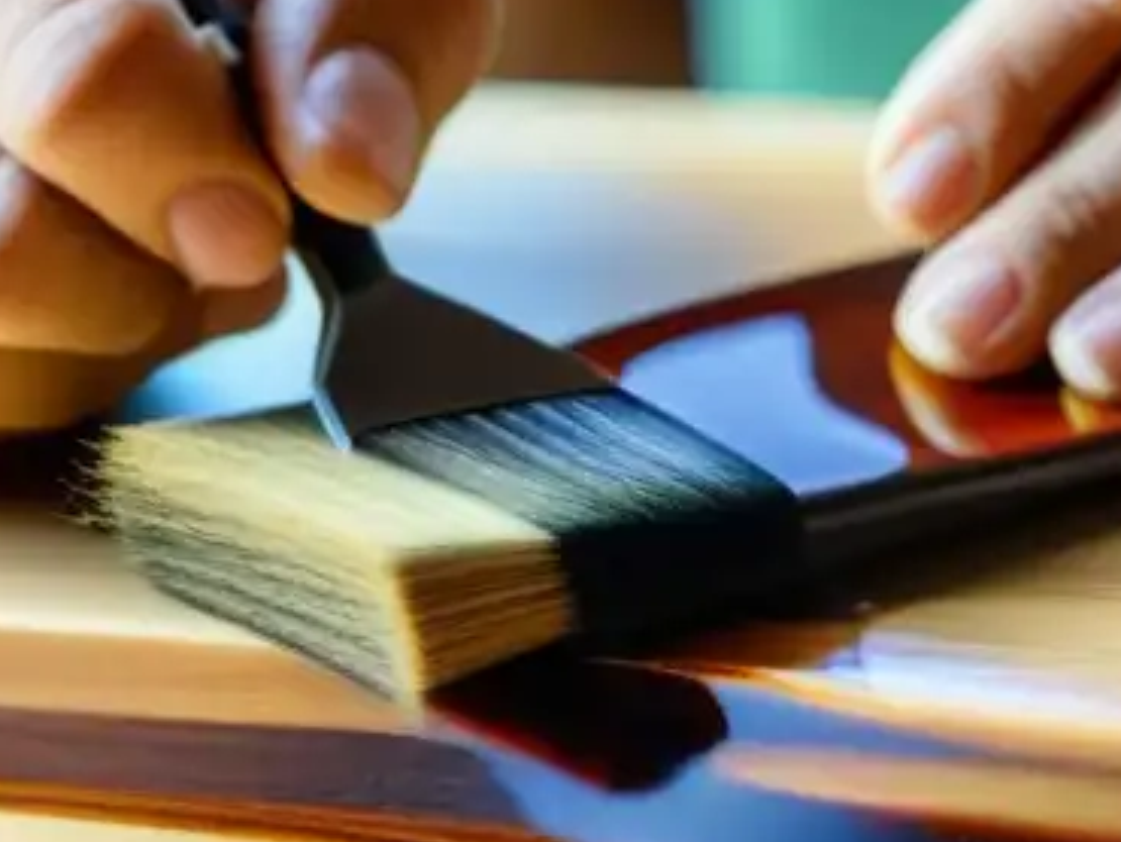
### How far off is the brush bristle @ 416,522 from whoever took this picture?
About 53.2 cm

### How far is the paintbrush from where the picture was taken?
About 57.9 cm

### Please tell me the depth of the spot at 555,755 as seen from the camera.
About 52.2 cm

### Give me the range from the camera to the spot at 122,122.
About 58.7 cm

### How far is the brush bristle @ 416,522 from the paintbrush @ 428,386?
About 4.9 cm

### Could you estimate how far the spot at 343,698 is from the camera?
About 53.1 cm

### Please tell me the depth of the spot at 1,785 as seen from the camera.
About 52.7 cm

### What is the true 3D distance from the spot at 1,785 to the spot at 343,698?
About 3.9 cm

